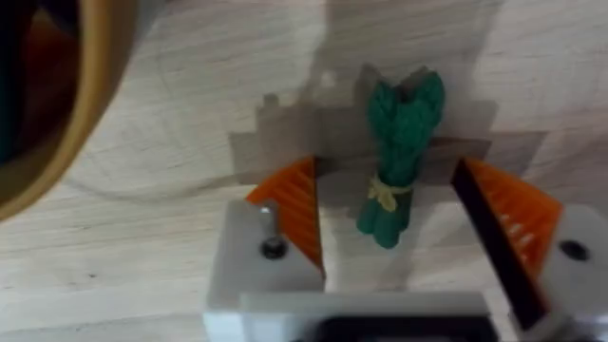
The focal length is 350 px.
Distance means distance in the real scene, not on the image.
> how far pixel 479,147 from pixel 365,15
Reply in plain English.
Roughly 9.2 cm.
> What distance separates pixel 299,18 from pixel 159,201? Reply in plain English.
approx 12.3 cm
> Estimate the real-world distance between pixel 121,239 and pixel 137,287. Reply in plain English.
4.0 cm
> Pixel 479,147 — depth? Reply in plain English.
About 18.2 cm from the camera.
> Estimate the distance from the camera to pixel 365,15. Reply in plain English.
The camera is 14.8 cm from pixel 365,15.
> I'd like the distance from the camera to pixel 299,18. Reply in plain English.
About 14.8 cm.
> the depth at pixel 409,242? Reply in plain English.
Looks like 21.6 cm.
